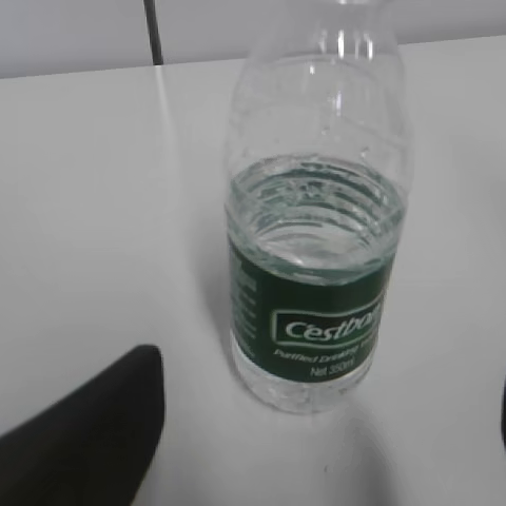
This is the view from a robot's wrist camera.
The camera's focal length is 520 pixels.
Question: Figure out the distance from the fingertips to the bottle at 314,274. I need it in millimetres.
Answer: My estimate: 37mm.

